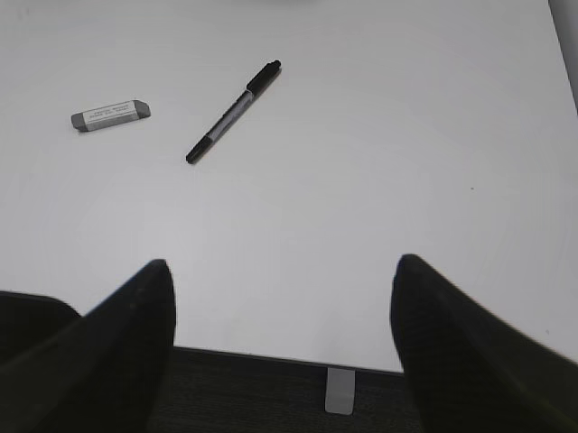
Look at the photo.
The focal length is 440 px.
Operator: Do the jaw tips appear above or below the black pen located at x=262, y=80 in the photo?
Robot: In the photo, the jaw tips are below the black pen located at x=262, y=80.
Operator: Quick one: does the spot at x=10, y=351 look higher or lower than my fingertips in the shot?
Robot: In the shot, the spot at x=10, y=351 appears lower than the fingertips.
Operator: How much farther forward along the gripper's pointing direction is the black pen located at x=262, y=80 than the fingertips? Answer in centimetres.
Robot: It's 32.6 centimetres.
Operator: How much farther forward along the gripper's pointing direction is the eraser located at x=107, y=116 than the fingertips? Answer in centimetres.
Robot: It's 28.7 centimetres.
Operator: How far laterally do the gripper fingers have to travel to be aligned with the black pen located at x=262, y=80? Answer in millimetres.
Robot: Something like 17 millimetres to the left.
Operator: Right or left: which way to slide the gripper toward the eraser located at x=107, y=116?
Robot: Left, no doubt.
